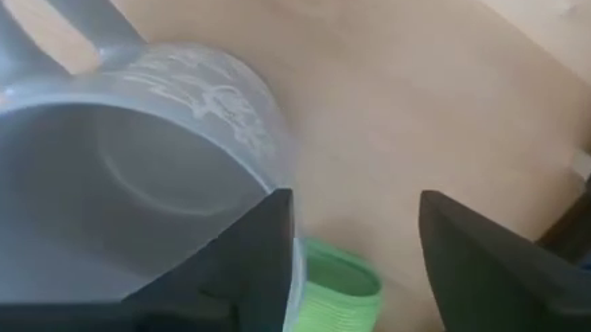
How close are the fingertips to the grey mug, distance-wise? 121 mm.
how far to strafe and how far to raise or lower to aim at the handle Left: 81 mm / up: 35 mm.
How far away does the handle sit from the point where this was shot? 97 mm.
